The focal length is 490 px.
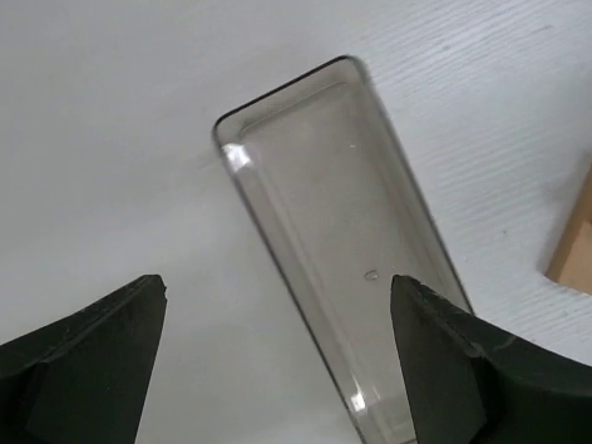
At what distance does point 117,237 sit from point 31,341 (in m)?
0.22

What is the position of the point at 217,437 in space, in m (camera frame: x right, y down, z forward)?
(-0.051, 0.141, 0.317)

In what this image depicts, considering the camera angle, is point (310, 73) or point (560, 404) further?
point (310, 73)

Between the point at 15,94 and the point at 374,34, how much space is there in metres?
0.22

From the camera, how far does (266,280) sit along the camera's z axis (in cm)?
30.2

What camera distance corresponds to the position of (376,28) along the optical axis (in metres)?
0.28

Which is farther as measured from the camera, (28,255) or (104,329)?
(28,255)

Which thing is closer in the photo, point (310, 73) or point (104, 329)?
point (104, 329)

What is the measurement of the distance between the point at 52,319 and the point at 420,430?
274 millimetres

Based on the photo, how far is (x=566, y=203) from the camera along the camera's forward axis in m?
0.28

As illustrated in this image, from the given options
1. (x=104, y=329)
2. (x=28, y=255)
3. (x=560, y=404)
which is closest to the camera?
(x=560, y=404)

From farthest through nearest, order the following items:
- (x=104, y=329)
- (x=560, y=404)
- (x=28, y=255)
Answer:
(x=28, y=255), (x=104, y=329), (x=560, y=404)

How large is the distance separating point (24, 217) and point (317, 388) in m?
0.21

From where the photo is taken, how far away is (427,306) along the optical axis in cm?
11.3

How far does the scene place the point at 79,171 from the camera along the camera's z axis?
302 mm

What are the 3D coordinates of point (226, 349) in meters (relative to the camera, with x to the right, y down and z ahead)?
(-0.044, 0.081, 0.309)

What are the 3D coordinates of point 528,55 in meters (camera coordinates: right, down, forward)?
(0.131, -0.093, 0.277)

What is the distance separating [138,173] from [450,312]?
9.35 inches

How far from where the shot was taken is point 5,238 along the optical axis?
31.1 centimetres

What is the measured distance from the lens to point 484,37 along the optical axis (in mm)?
277

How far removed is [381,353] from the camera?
30.2 centimetres

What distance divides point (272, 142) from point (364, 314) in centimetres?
11.8

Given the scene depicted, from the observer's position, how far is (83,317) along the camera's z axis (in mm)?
107
